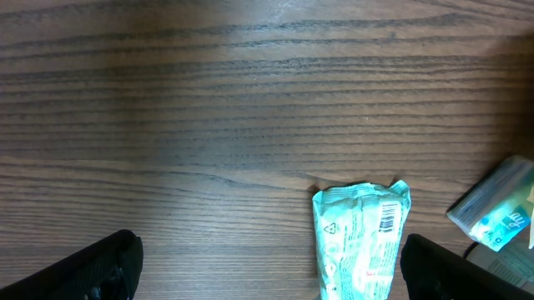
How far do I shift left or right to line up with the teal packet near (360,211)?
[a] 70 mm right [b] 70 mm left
a
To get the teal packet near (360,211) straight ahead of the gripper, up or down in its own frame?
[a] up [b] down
b
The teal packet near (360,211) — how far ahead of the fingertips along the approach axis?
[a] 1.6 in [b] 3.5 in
b
